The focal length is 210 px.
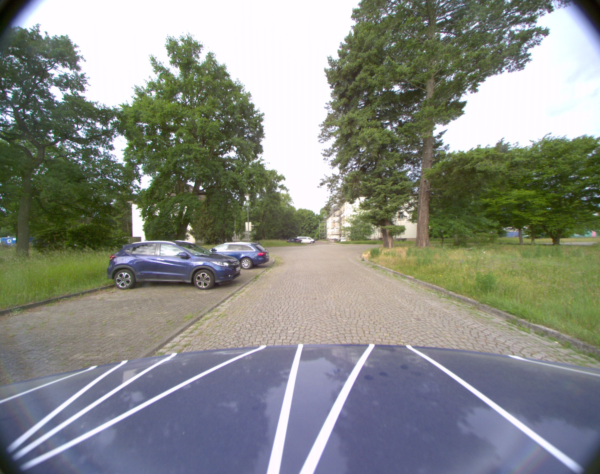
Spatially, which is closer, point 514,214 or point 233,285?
point 233,285

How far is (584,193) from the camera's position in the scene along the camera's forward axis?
21.7 metres

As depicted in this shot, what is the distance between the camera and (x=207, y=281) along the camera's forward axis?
21.8 feet

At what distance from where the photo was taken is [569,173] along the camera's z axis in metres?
18.5

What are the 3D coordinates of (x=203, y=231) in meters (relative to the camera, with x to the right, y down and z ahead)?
(-20.56, -1.75, 44.32)

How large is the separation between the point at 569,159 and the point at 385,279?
928 inches

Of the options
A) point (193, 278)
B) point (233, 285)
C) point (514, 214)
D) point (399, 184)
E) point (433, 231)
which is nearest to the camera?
point (193, 278)

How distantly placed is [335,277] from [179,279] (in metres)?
5.74

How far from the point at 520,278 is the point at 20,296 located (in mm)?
12676

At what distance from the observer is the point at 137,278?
22.0 feet

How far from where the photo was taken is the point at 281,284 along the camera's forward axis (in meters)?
7.90

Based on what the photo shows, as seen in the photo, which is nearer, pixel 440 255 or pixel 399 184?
pixel 440 255

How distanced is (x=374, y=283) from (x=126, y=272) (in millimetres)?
8289

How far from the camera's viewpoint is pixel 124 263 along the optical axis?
22.1 feet

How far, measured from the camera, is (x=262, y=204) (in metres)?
59.3

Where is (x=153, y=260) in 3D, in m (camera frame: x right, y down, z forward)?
(-4.82, 0.67, 6.86)

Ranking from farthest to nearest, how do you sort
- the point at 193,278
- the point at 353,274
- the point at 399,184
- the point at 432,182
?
the point at 399,184 → the point at 432,182 → the point at 353,274 → the point at 193,278

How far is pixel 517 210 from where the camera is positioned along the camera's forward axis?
2166 centimetres

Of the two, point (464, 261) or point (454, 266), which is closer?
point (454, 266)

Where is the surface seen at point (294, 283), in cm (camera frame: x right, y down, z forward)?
(-24, 165, 786)

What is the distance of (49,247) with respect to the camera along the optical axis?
76.1 ft

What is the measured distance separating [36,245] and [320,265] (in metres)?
31.5

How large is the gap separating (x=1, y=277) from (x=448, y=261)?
1603 centimetres
